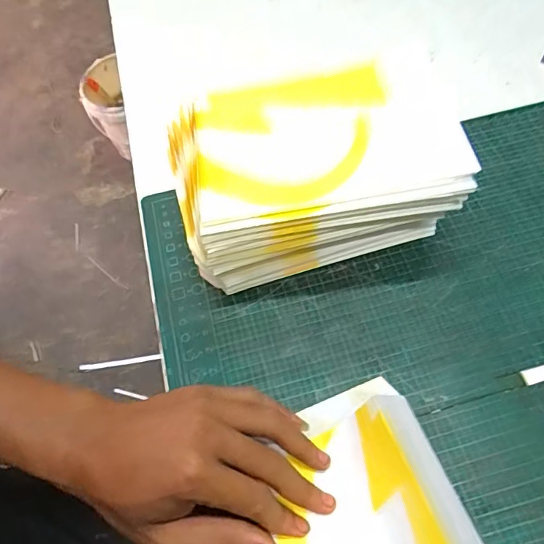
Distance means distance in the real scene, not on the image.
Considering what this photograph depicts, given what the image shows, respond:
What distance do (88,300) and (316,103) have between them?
1.01 m

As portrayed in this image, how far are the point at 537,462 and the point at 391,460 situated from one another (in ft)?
0.34

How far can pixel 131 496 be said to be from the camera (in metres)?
0.26

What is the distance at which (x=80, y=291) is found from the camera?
1.21 m

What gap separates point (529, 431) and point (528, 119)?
29.2cm

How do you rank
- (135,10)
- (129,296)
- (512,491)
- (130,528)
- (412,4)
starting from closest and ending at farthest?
1. (130,528)
2. (512,491)
3. (412,4)
4. (135,10)
5. (129,296)

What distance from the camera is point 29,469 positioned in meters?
0.28

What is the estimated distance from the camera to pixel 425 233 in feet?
1.27

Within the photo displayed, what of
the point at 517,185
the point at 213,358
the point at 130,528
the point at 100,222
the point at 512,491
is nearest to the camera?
the point at 130,528

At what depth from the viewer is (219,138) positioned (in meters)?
0.34

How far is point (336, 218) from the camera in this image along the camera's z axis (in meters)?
0.31

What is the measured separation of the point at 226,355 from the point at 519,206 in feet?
0.91

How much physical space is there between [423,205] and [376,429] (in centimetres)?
14.6

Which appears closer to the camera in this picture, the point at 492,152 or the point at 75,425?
the point at 75,425

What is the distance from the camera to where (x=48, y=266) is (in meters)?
1.26

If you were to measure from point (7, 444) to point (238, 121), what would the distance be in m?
0.26

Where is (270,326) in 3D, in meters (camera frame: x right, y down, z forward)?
(-0.001, 0.042, 0.363)

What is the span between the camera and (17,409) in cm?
29.3

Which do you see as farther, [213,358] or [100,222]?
[100,222]

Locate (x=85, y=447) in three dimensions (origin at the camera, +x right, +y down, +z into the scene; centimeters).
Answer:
(-11.0, 10.3, 27.9)

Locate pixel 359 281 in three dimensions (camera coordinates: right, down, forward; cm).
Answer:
(6.9, 0.7, 37.7)

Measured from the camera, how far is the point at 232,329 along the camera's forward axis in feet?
1.20
